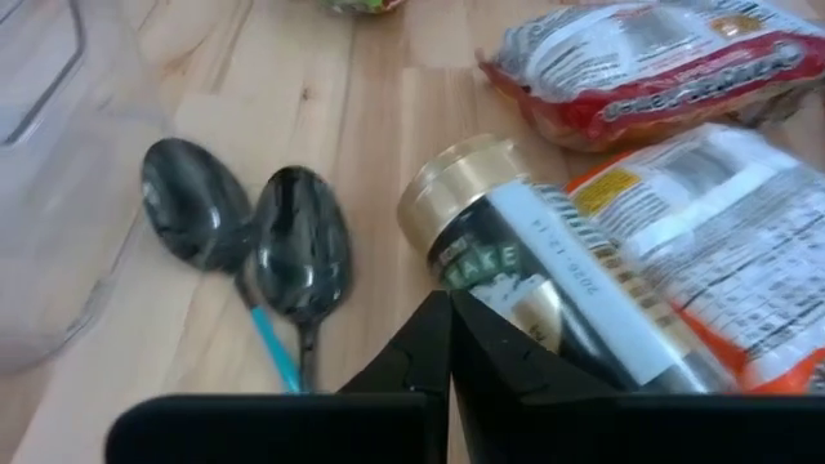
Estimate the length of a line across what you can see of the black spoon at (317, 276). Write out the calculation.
Physical size: about 3.6 cm
Edge pixels: (258, 281), (350, 274)
Size in the image = sqrt((350 - 258)^2 + (281 - 274)^2) = 92 px
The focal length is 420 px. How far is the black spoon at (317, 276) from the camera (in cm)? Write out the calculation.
Depth = focal length * physical size / size in the image = 420 * 3.6 / 92 = 16.4 cm
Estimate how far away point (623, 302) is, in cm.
11.6
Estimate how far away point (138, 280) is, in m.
0.181
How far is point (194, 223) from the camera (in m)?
0.173
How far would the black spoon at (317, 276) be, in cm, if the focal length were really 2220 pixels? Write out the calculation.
Depth = focal length * physical size / size in the image = 2220 * 3.6 / 92 = 86.9 cm
